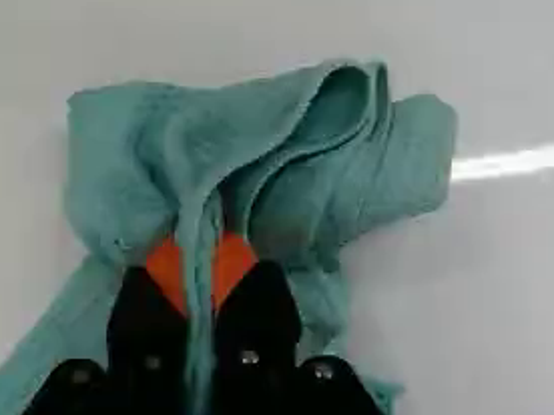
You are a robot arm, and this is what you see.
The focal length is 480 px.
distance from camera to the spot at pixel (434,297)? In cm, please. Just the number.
22.9
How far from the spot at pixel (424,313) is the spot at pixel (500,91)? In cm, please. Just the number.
13.5
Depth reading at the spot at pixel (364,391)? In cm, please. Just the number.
12.7
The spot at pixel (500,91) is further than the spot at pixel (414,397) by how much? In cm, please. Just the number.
6.8
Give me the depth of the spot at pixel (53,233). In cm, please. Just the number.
21.2
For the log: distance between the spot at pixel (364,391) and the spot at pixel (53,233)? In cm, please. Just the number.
15.5
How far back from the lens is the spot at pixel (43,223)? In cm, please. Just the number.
21.3
